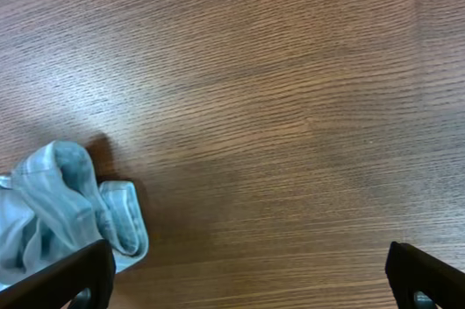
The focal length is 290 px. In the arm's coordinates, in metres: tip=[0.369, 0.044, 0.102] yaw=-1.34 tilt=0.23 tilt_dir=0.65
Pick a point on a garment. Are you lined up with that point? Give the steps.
Garment: at (58, 212)
Where the gripper would land: (272, 165)
Offset right in the image ≈ -0.152 m
Offset up in the image ≈ -0.034 m
Image right, in the arm's axes = (cos(yaw), sin(yaw)) = (cos(-1.34), sin(-1.34)) = (0.229, -0.973)
Image up, in the arm's axes = (-sin(yaw), cos(yaw)) = (0.973, 0.229)
Move = offset right × image right + offset up × image up = -0.152 × (0.229, -0.973) + (-0.034) × (0.973, 0.229) = (-0.068, 0.140) m
Goal = tip + move = (0.369, 0.044) + (-0.068, 0.140) = (0.301, 0.184) m
Distance to move = √((-0.068)² + 0.140²) = 0.156 m
Lined up (within 0.02 m)? 0.156 ≥ 0.02, so no
